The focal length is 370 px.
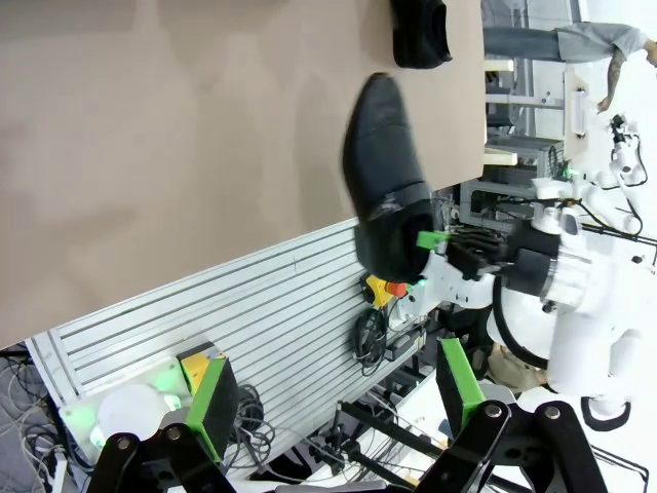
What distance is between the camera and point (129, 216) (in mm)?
380

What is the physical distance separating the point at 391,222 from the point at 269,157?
0.625 ft

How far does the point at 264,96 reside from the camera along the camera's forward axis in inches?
18.31

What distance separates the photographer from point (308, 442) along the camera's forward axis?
92.3cm

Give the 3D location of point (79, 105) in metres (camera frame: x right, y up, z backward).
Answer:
(-0.261, 0.154, -0.305)

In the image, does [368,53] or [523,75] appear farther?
[523,75]

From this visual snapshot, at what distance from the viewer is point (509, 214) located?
8.574ft

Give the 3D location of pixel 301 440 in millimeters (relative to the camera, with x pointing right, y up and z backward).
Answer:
(-77, -501, -912)

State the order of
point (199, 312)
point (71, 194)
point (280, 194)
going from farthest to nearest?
point (199, 312)
point (280, 194)
point (71, 194)

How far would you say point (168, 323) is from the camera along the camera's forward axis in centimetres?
59.1

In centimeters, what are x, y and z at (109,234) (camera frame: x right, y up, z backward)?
(-24.6, 2.0, -36.7)

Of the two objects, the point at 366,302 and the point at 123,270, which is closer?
the point at 123,270

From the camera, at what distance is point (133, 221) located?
385 millimetres

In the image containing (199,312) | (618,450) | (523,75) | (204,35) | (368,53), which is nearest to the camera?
(204,35)

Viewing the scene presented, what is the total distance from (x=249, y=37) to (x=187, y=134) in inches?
6.12

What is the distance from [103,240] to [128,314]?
0.218 meters

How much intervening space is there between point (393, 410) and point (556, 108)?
227.5 cm

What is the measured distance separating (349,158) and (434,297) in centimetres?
64.6

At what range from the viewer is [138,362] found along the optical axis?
0.559m

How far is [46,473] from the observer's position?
3.288 ft

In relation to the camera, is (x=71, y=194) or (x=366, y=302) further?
(x=366, y=302)

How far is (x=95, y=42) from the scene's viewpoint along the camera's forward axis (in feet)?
0.966

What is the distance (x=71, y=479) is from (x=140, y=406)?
1.135 meters
